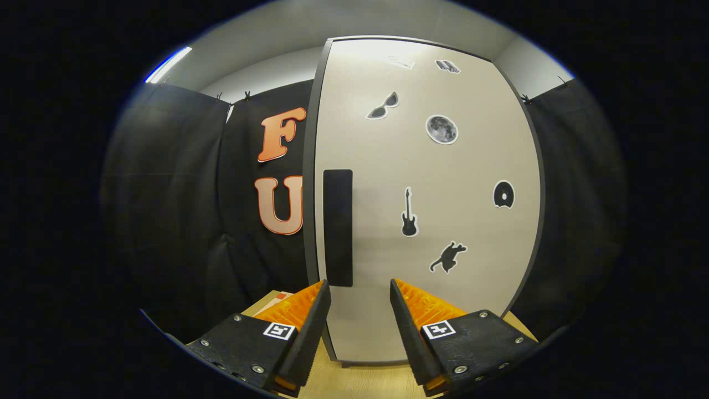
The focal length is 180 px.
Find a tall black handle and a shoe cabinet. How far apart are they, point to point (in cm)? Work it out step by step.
Tall black handle: pixel (338, 226), depth ≈ 20.1 cm
Shoe cabinet: pixel (421, 183), depth ≈ 19.6 cm
Offset across the image ≈ 10.8 cm
Depth offset = 20.1 - 19.6 = 0.5 cm
Total distance = √(offset across the image² + depth offset²) = √(10.8² + 0.5²) = 10.8 cm
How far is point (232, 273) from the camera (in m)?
0.801
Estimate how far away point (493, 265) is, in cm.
19.0
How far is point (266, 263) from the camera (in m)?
0.837
